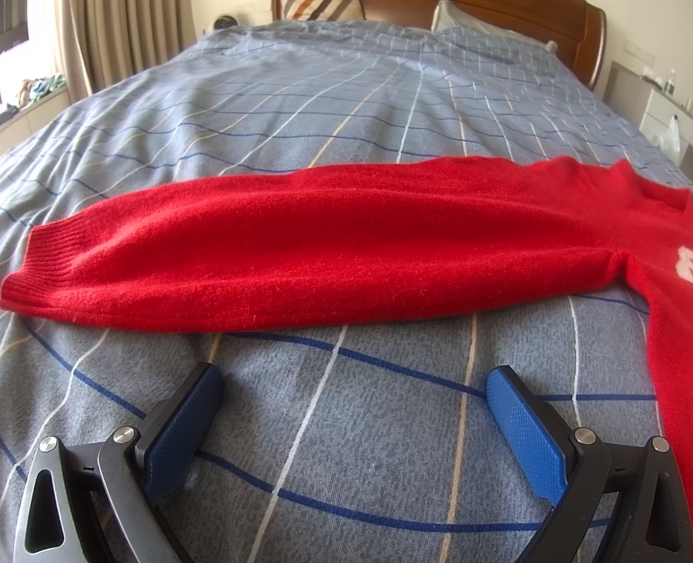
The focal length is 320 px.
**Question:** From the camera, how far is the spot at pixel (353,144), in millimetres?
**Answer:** 207 mm

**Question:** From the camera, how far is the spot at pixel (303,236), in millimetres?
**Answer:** 131 mm

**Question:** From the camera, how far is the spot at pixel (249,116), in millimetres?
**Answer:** 251 mm

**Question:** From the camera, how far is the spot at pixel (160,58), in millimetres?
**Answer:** 1376 mm

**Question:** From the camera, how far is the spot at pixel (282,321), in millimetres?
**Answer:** 108 mm

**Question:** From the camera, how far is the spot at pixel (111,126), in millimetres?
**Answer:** 263 mm

